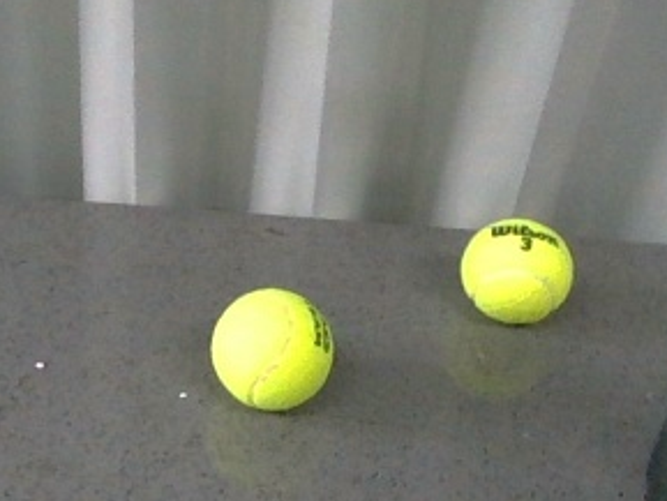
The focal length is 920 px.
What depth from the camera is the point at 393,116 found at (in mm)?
701

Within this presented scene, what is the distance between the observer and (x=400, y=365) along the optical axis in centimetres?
57.4

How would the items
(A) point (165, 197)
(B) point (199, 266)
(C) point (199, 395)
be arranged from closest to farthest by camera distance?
(C) point (199, 395) < (B) point (199, 266) < (A) point (165, 197)

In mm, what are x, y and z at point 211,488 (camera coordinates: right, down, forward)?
(-62, 119, 458)

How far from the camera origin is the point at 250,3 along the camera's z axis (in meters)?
0.644

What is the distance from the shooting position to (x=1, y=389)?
494 mm

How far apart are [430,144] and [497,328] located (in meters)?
0.166

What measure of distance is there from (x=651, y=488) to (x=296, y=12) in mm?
567

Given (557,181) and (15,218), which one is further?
(557,181)

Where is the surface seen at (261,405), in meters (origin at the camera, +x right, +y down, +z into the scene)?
(-0.040, 0.084, 0.498)

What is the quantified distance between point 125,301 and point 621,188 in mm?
402

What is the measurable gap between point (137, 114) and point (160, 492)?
312 millimetres

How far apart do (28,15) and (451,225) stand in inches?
14.18

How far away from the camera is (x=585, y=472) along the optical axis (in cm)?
51.9

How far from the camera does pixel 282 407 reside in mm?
501

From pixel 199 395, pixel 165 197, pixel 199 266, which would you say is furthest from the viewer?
pixel 165 197

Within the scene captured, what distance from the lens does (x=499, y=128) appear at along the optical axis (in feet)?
2.292

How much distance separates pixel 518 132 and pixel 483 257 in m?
0.126

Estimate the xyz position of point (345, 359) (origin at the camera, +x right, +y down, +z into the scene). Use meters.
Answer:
(0.005, 0.066, 0.572)

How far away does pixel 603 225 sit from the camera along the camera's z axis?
77.4cm

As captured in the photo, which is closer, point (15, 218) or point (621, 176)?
point (15, 218)

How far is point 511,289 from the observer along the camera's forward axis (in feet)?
1.976

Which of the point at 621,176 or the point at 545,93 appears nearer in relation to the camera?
the point at 545,93
